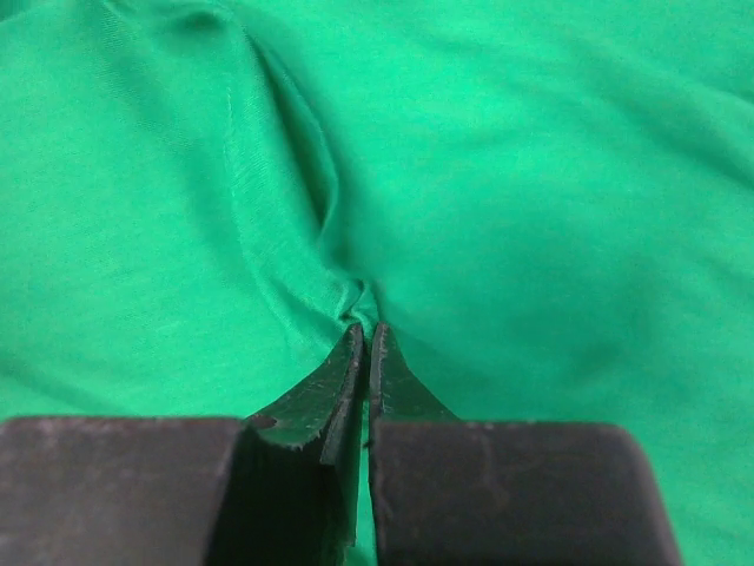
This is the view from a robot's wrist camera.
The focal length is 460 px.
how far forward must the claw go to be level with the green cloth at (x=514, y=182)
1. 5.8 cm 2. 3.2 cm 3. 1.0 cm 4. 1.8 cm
2.
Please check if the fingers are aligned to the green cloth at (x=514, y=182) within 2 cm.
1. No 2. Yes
1.
